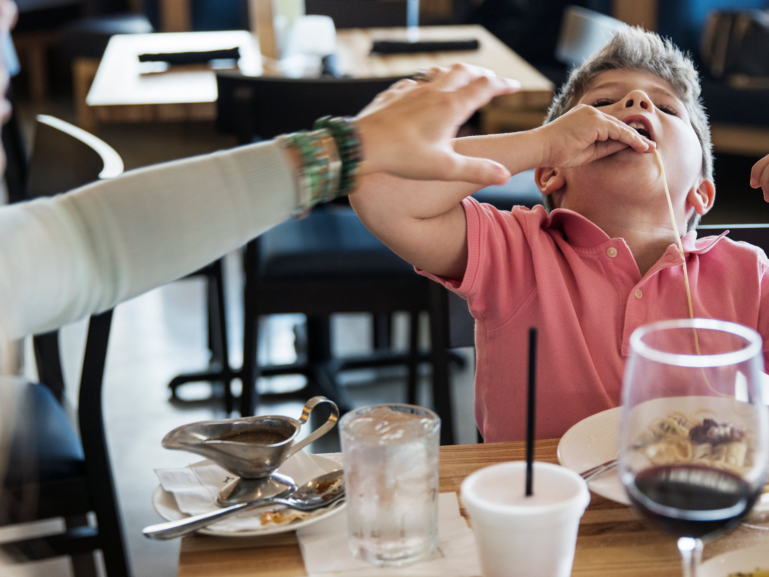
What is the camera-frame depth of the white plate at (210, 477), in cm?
96.4
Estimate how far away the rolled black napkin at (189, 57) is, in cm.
315.6
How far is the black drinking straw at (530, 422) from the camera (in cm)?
78.0
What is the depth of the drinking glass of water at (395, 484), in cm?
89.4
